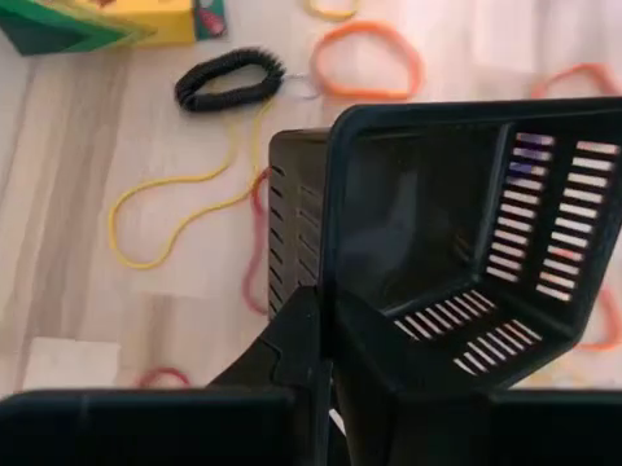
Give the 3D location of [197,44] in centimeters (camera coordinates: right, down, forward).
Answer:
(-6.6, -10.9, 23.9)

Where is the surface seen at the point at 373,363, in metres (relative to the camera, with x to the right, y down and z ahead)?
(0.010, 0.021, 0.067)

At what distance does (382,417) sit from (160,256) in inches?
6.88

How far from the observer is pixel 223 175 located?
227 millimetres

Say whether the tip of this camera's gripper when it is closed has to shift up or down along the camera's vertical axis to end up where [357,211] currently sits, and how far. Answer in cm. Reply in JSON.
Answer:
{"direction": "up", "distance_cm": 3.0}

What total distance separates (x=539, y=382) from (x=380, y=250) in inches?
4.80

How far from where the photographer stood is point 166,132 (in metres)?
0.226

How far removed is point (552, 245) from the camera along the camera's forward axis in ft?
0.676

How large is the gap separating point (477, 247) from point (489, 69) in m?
0.119

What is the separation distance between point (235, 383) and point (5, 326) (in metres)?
0.193

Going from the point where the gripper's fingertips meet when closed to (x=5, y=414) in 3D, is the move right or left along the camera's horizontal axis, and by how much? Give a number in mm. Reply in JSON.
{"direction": "left", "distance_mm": 29}

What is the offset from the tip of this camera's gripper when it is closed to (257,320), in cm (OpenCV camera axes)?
(-3.1, 2.5, 10.5)

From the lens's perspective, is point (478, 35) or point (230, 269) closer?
point (230, 269)

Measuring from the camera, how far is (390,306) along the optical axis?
0.214m

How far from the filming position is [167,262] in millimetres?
213

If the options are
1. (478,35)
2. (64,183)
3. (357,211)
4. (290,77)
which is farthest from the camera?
(478,35)

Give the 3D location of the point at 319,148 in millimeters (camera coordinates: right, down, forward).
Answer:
(2, -21, 105)

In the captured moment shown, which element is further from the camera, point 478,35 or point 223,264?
point 478,35

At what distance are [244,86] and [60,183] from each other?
11.3 centimetres

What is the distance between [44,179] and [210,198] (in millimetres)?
86

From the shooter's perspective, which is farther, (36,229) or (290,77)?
(290,77)

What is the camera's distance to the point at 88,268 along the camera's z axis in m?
0.205

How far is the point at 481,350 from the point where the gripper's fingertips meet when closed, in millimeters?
116

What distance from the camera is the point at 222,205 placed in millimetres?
223

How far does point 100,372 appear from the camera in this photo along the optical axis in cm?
19.7

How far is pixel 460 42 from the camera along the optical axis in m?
0.270

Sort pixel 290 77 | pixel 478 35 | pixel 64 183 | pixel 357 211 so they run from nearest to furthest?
pixel 357 211 < pixel 64 183 < pixel 290 77 < pixel 478 35
